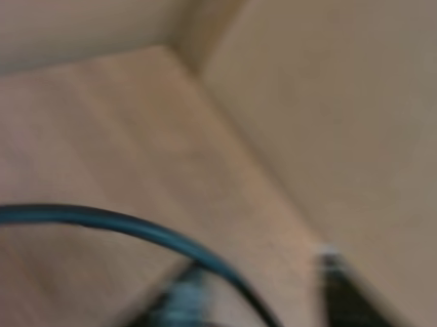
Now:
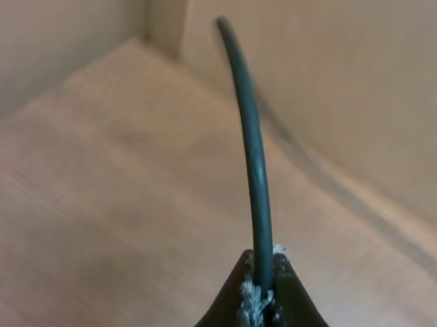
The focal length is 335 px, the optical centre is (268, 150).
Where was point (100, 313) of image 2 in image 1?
[59, 268]
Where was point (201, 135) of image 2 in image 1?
[195, 147]
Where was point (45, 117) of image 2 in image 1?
[69, 85]
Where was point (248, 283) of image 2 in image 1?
on the gripper
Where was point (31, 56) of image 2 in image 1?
[79, 32]
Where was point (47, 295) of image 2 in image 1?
[19, 237]
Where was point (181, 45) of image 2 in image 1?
[204, 67]
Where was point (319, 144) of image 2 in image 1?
[292, 189]
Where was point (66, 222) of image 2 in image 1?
[56, 180]
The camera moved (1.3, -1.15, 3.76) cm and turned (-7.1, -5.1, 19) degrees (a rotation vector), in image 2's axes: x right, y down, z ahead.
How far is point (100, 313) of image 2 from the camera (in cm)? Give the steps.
Match in image 1: (59, 268)
Lens distortion: small
Corrected for the turn = (59, 268) rotated by (7.1, 5.1, -19) degrees = (144, 271)
Disparity in x = 144 - 100 = 44 px
Pixels from centre = 144 - 268 = -124 px
Depth = (focal length * move right - pixels from centre * move ahead) / disparity = (335 * 1.3 - (-124) * 3.76) / 44 = (435.5 - (-466.24)) / 44 = 901.74 / 44 = 20.5 cm
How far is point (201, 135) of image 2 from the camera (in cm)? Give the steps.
Match in image 1: (195, 147)
Lens distortion: small
Corrected for the turn = (195, 147) rotated by (7.1, 5.1, -19) degrees = (221, 125)
Disparity in x = 221 - 201 = 20 px
Pixels from centre = 221 - 268 = -47 px
Depth = (focal length * move right - pixels from centre * move ahead) / disparity = (335 * 1.3 - (-47) * 3.76) / 20 = (435.5 - (-176.72)) / 20 = 612.22 / 20 = 30.6 cm
